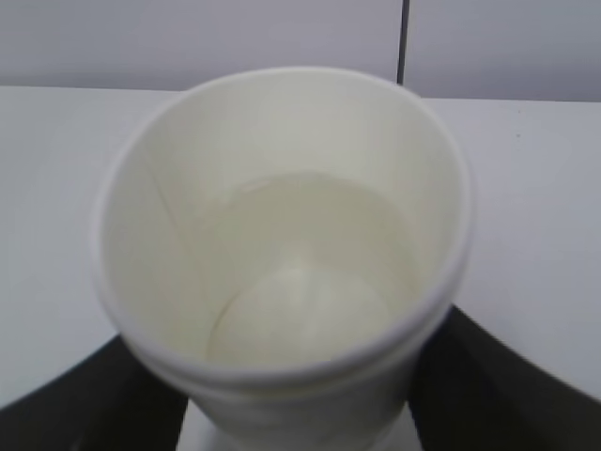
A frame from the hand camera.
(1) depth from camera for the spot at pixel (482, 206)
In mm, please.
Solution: 214 millimetres.
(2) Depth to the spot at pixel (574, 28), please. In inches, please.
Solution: 10.7 inches.
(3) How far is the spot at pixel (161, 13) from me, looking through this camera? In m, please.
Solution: 0.300 metres.
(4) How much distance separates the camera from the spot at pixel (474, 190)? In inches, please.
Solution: 8.7 inches.
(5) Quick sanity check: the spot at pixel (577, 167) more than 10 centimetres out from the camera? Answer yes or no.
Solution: Yes.
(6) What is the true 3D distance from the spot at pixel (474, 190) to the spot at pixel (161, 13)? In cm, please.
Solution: 22.4 centimetres.
